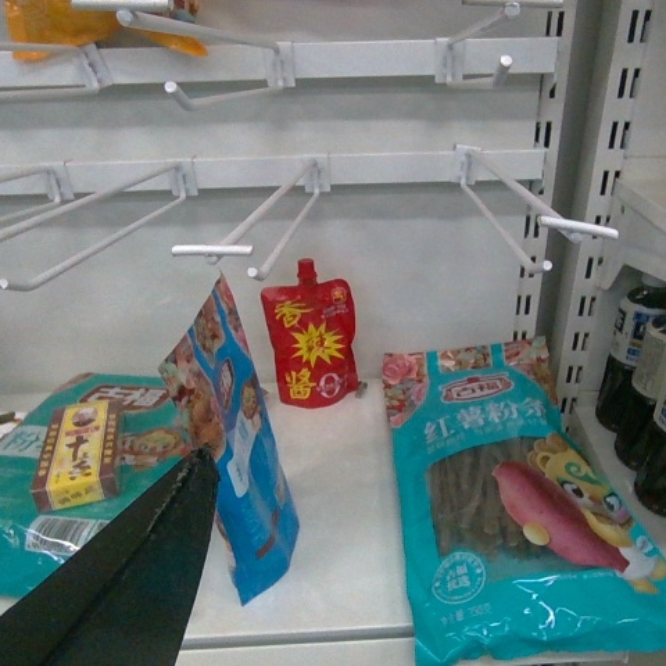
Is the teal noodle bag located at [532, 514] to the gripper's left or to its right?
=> Right.
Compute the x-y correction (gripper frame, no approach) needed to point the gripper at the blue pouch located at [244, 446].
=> 115 mm left, 205 mm down.
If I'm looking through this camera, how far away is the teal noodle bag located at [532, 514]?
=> Approximately 443 mm.
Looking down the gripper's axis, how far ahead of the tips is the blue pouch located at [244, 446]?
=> Approximately 242 mm.
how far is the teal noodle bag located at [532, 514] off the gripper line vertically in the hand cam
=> 272 mm down.
